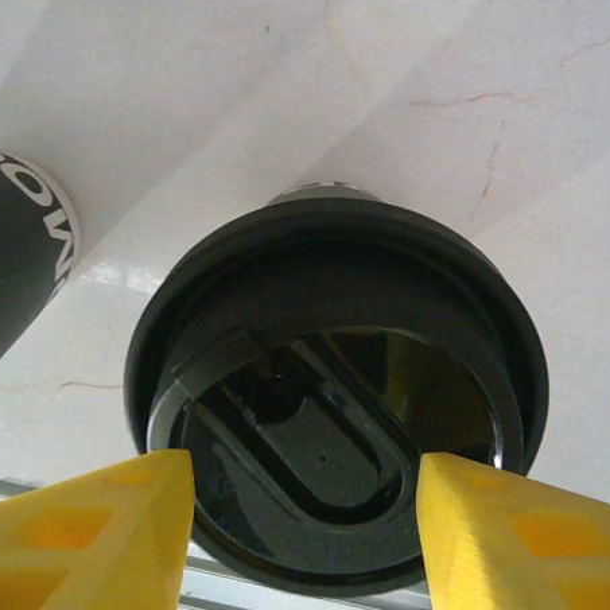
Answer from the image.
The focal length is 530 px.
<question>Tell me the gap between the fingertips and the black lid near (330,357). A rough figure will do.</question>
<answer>3 centimetres in a straight line.</answer>
